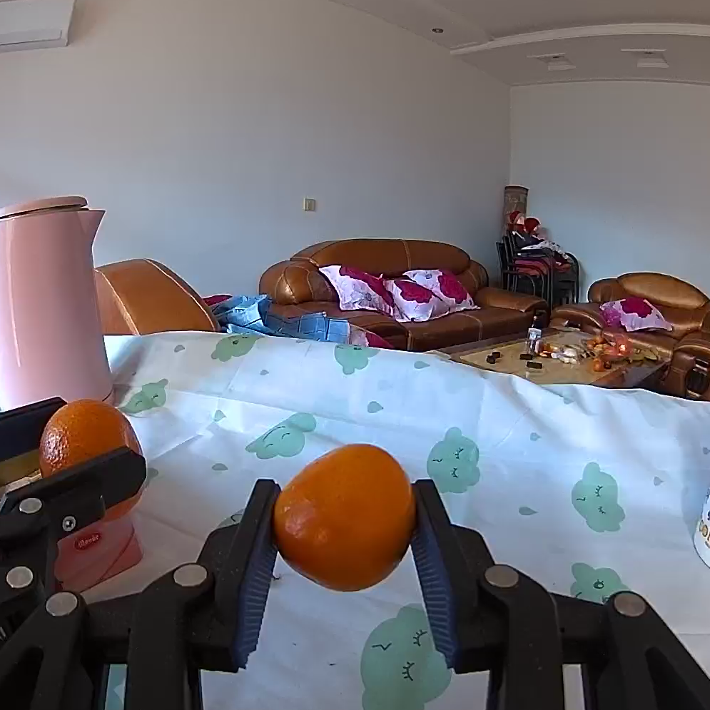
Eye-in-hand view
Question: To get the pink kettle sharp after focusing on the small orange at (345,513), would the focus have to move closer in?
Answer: no

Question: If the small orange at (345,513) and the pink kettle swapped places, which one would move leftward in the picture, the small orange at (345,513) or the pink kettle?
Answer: the small orange

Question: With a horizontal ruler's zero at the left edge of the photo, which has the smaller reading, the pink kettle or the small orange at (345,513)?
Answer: the pink kettle

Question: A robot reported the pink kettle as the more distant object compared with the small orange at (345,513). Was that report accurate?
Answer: yes

